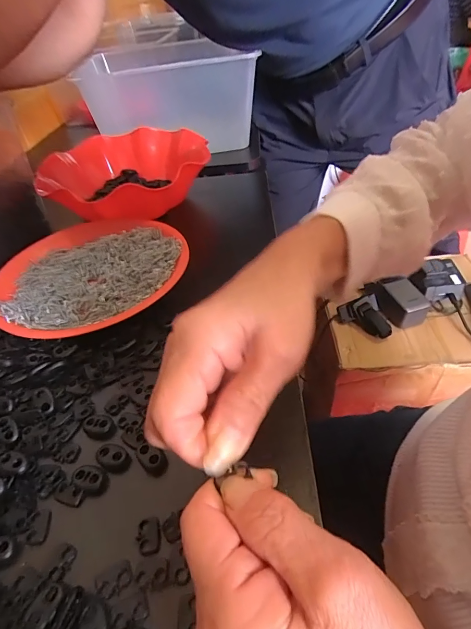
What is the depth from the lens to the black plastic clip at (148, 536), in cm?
20.4
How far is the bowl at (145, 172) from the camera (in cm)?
49.6
